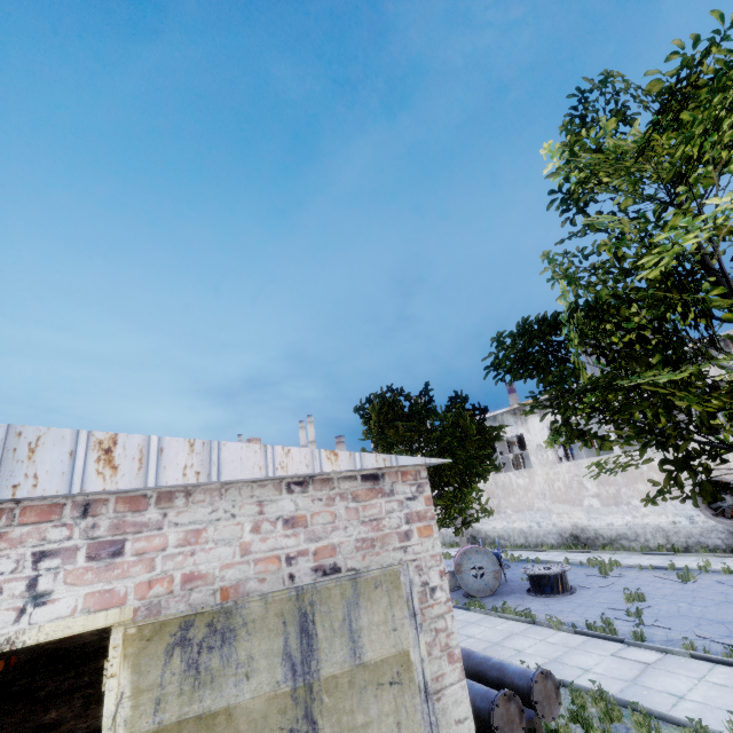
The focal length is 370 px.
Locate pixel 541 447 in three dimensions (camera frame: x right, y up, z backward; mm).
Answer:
(12525, -5790, -26281)

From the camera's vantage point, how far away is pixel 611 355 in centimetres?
512

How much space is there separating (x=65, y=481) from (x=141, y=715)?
6.18 feet

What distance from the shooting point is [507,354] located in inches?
201

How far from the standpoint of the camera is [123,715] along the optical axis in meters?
2.77

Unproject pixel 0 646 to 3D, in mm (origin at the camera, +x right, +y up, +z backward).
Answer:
(-2633, -2015, -2637)

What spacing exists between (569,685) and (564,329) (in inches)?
326

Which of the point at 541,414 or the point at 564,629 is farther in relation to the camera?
the point at 541,414

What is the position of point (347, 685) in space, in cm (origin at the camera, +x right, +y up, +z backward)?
(-17, -290, -333)

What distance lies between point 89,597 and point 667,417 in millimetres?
7376

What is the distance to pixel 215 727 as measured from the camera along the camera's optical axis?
2922 mm

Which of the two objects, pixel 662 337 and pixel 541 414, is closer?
pixel 662 337

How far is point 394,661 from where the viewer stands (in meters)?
3.54

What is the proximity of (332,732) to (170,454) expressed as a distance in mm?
2816

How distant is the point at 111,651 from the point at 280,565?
1436 millimetres

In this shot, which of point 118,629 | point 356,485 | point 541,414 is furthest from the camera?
point 541,414

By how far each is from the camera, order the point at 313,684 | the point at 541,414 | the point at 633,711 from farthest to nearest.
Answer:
1. the point at 541,414
2. the point at 633,711
3. the point at 313,684

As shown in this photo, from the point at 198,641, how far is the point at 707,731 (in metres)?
9.05

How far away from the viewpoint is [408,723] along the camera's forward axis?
133 inches

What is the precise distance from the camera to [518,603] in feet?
48.5

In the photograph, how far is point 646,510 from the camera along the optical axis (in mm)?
20641

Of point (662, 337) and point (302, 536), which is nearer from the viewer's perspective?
point (302, 536)

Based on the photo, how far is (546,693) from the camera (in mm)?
6566
